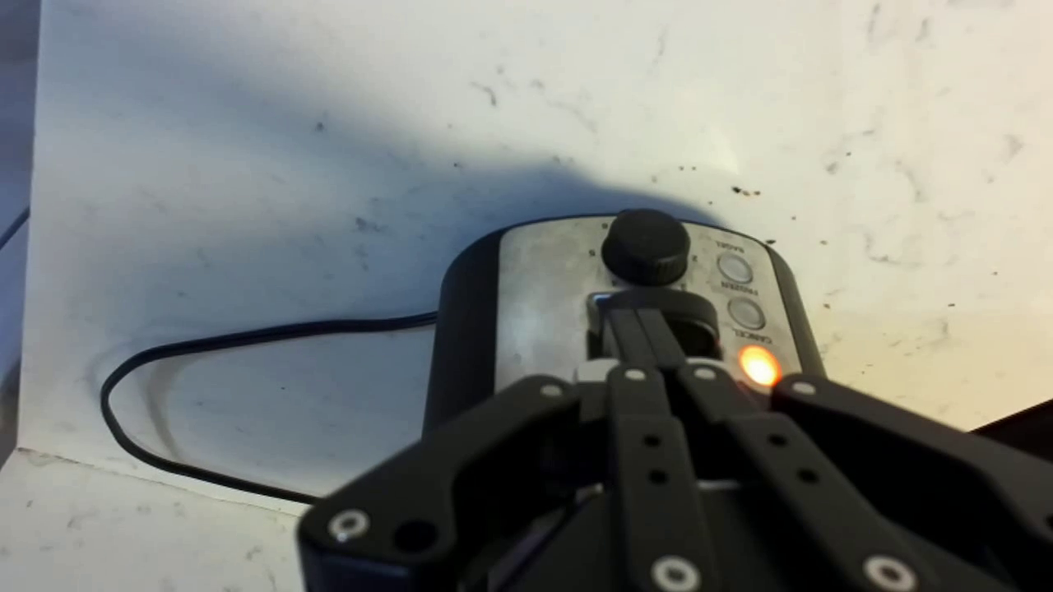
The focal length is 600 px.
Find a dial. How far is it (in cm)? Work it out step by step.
Location: (647, 246)
Edge pixels: (601, 247), (689, 247)
Apparent size = 689 - 601 = 88 px
Real size ≈ 2.8 cm
Depth = focal length · real size / apparent size = 600 · 2.8 / 88 = 19.1 cm
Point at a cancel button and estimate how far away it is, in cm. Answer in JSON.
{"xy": [759, 366], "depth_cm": 18.4}
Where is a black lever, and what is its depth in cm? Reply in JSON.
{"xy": [696, 307], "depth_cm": 19.0}
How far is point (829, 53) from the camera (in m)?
0.193
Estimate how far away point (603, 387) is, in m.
0.130
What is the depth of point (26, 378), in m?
0.348
